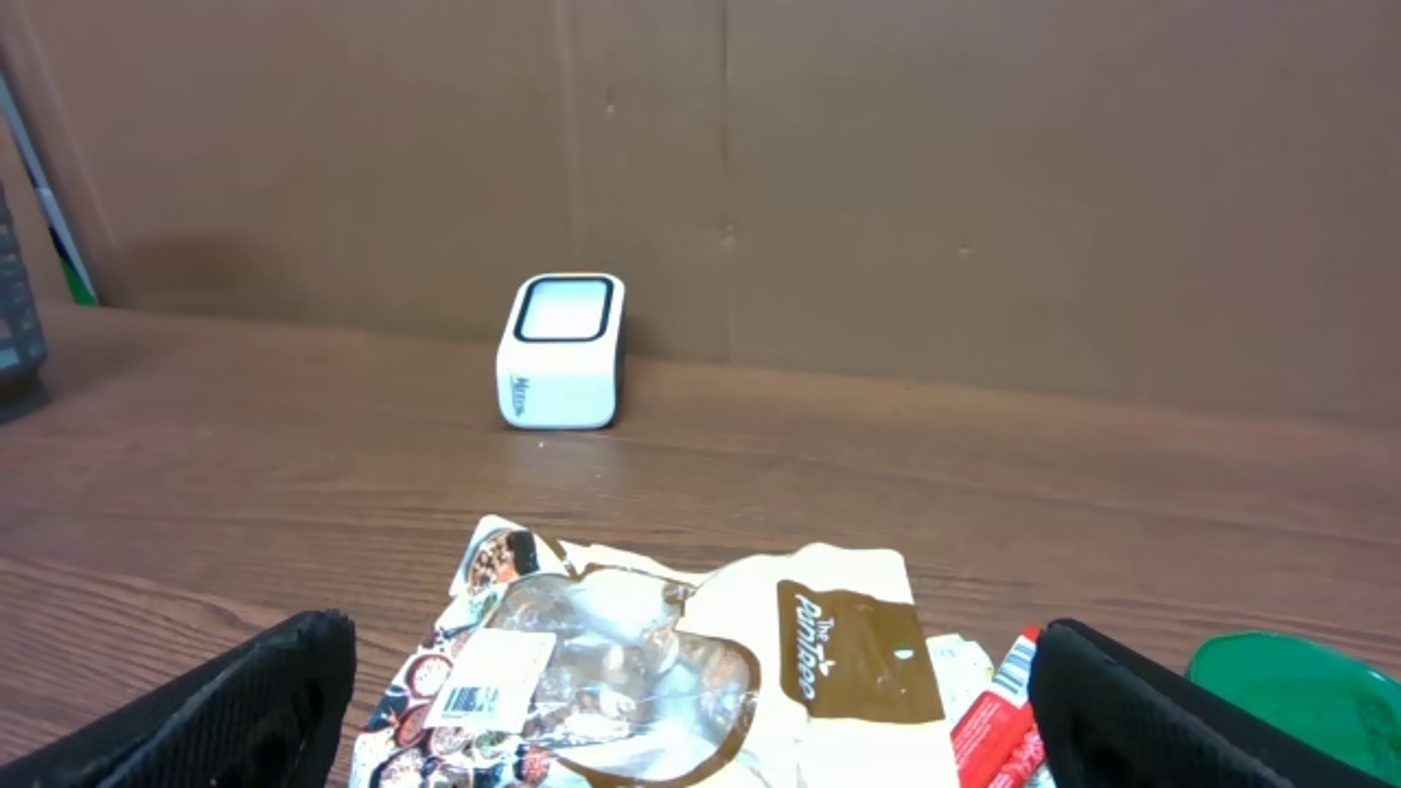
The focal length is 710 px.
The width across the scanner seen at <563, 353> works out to 9.4 centimeters.
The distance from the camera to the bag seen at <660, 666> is 30.2 centimeters.
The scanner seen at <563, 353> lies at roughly 52.6 centimeters from the camera.
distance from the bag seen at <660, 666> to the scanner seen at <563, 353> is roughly 27.9 centimeters
